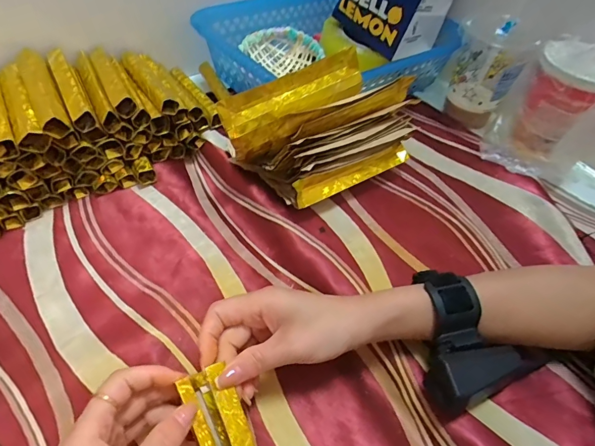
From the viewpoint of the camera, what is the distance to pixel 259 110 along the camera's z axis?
0.369m

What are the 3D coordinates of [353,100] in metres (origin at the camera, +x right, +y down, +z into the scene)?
(0.056, -0.124, 0.390)

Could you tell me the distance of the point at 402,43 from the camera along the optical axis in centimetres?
51.0

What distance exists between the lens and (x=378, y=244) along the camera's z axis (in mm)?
386

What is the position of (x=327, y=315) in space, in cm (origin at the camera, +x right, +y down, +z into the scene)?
(2.1, 6.3, 26.5)

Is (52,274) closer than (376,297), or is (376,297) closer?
(376,297)

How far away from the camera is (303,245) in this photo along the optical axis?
1.256 feet

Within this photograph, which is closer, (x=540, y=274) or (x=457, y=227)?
(x=540, y=274)

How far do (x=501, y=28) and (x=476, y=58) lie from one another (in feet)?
0.192

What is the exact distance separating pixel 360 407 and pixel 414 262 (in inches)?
5.66

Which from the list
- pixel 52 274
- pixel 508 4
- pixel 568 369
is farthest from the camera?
pixel 508 4

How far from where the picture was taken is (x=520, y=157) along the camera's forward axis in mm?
452

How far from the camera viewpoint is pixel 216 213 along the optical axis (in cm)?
41.0

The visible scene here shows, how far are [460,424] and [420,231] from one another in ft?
0.590

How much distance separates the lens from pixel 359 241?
0.386 metres

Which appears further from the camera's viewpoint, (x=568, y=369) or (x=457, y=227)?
(x=457, y=227)

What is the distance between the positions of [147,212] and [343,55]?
0.833 ft

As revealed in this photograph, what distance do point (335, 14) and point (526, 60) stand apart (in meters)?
0.264

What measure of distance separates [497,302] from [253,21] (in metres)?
0.472

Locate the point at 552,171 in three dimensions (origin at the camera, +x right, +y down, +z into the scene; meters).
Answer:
(0.290, -0.059, 0.437)

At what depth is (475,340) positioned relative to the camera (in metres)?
0.286

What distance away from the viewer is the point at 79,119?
0.362m

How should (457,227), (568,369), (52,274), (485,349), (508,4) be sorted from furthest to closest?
(508,4)
(457,227)
(52,274)
(568,369)
(485,349)
